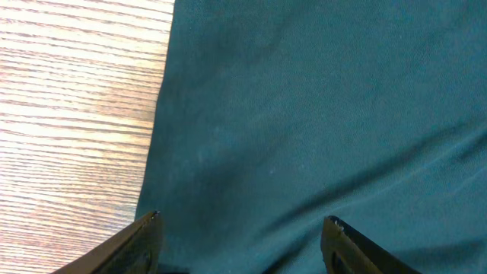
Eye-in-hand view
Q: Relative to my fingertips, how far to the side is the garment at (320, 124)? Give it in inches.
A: right by 2.4
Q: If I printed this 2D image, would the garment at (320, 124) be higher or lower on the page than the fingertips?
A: higher
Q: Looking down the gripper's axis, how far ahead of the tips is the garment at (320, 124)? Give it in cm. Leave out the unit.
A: 11.3
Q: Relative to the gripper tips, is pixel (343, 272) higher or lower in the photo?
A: lower
